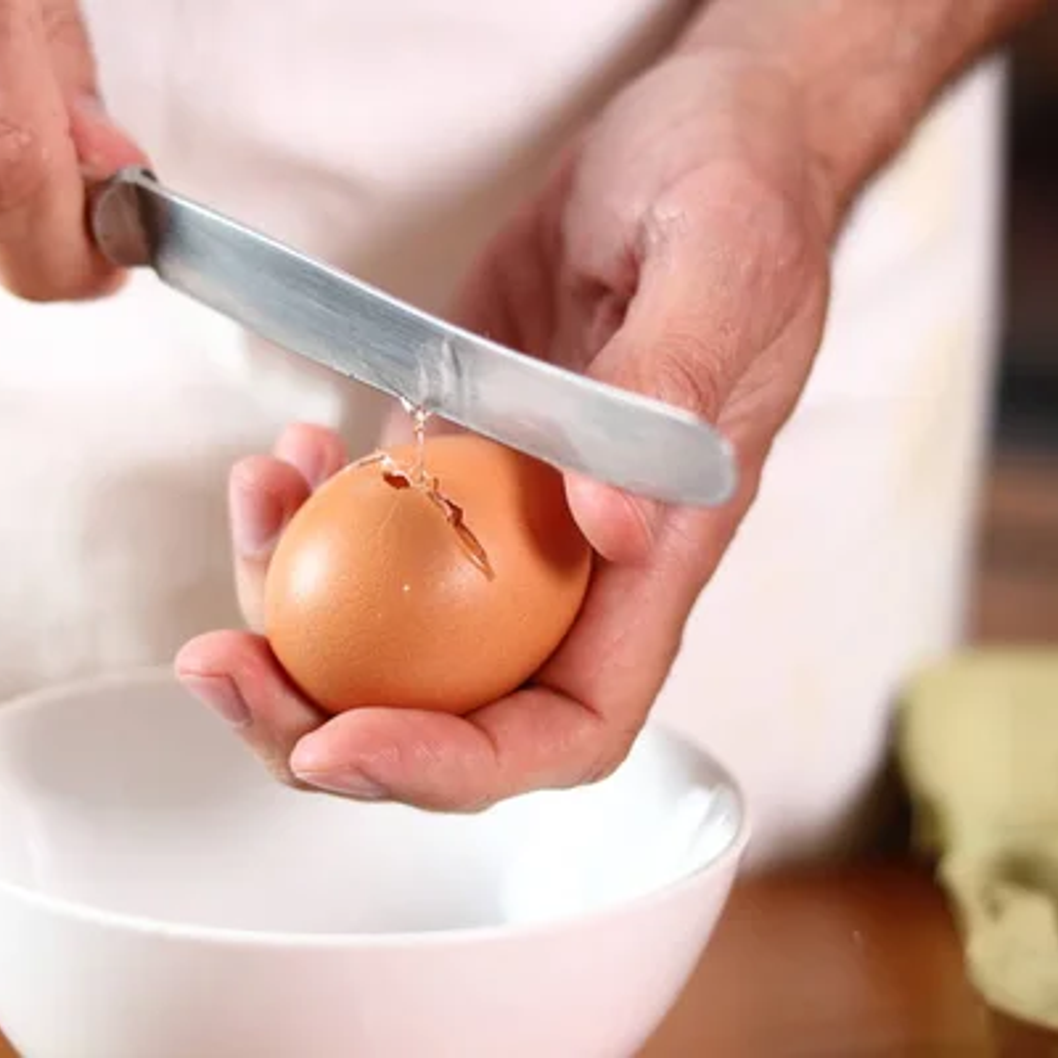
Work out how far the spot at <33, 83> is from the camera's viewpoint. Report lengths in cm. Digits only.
49.6
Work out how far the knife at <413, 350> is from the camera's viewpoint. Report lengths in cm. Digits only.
47.8
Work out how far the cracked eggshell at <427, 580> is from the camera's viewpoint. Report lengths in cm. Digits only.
48.5
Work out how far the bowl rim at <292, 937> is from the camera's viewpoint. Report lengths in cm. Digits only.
45.5
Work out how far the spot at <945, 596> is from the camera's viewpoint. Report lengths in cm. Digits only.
71.9
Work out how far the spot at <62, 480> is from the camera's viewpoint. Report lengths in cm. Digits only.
61.5
